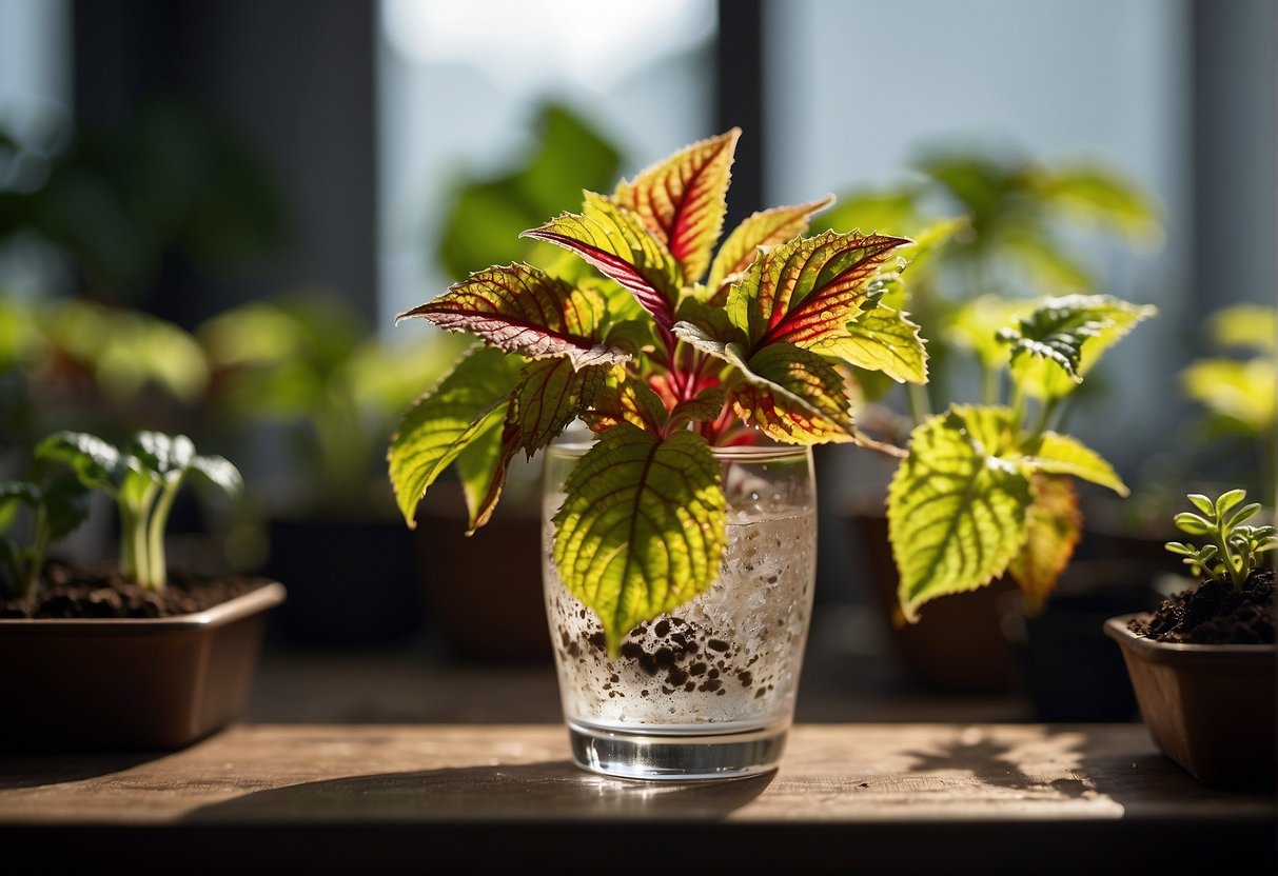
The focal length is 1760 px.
the clear glass of water broader than 0.23 meters
1) No
2) Yes
-> 1
Judging by the image, how wide do you think the yellow-green leaf near column 640, row 528 is?
1) 0.10 meters
2) 0.20 meters
3) 0.05 meters
-> 3
What's the distance to the terracotta pot near column 484, row 579 from the camera position?
1) 0.87 meters
2) 0.52 meters
-> 1
distance from camera to the yellow-green leaf near column 640, row 528?
1) 0.54 meters
2) 0.17 meters
3) 0.30 meters
-> 1
How long would the coleus cutting be if I held it up to a ruler?
1) 0.08 meters
2) 0.18 meters
-> 2
